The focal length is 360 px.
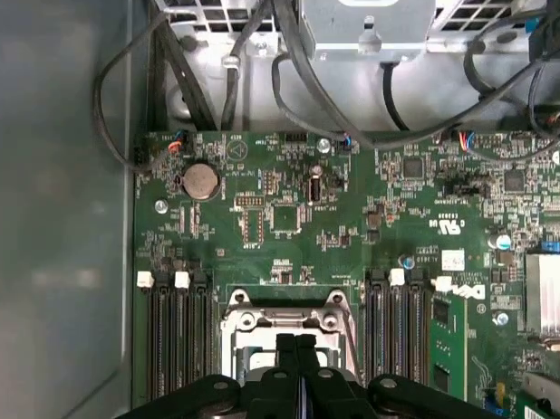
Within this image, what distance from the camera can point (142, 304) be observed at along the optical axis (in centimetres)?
20.6

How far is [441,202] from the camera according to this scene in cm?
20.7

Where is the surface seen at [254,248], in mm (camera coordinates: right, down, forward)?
(-15, 22, 208)

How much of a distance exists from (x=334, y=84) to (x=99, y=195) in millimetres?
150

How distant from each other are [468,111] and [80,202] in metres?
0.203

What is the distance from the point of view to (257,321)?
0.201 metres

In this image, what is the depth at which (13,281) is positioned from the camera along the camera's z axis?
0.392 ft

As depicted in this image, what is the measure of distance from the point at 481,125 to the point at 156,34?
0.679 ft

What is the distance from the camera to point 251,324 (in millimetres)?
200

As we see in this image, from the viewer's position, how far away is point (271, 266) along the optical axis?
20.7cm

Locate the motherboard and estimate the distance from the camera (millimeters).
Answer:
(287,216), 208 millimeters

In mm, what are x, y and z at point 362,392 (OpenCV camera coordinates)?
(25, 55, 107)

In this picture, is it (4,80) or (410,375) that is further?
(410,375)

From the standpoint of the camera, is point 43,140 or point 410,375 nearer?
point 43,140

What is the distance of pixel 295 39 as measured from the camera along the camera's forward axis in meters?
0.141

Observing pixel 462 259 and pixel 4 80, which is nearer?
pixel 4 80

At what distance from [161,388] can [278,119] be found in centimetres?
17.4

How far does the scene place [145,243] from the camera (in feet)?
0.685
